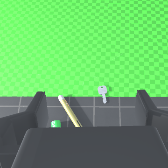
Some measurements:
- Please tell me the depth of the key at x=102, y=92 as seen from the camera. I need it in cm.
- Approx. 43.2 cm
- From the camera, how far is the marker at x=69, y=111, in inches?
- Approx. 16.2 in
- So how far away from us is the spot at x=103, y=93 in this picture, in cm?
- Approx. 43.1 cm
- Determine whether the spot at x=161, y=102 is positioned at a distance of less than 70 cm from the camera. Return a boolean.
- True
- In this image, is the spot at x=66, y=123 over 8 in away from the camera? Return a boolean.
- True
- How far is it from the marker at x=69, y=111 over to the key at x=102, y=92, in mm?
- Approx. 81 mm
